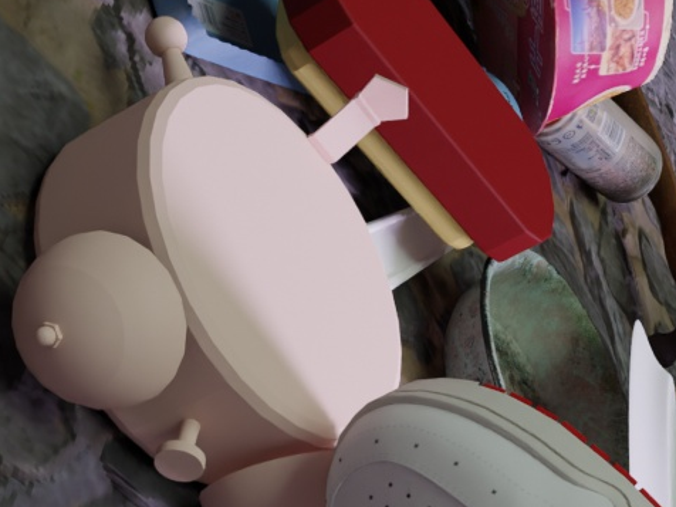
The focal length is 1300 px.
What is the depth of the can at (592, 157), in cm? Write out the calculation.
Edge pixels: (565, 115), (649, 193)
Physical span ≈ 7.6 cm
Span in pixels = √((649 − 565)² + (193 − 115)²) = 115 px
Depth = focal length × physical span / span in pixels = 1300 × 7.6 / 115 = 85.9 cm
